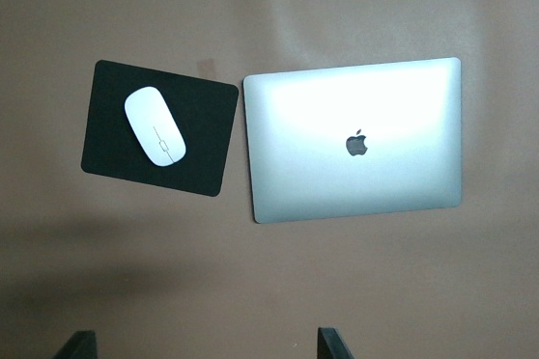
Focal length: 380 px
1. 0.5 meters of clearance, enough for the silver-grey laptop? (Y/N)
Y
2. How long does the silver-grey laptop measure from end to end?
I'd put the silver-grey laptop at 0.302 meters.
3. distance camera the silver-grey laptop
Around 0.530 meters.
